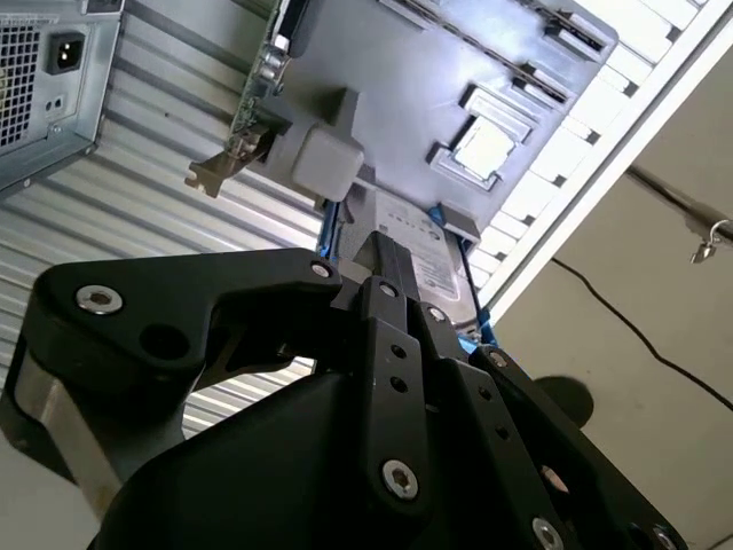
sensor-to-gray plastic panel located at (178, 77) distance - 33 cm
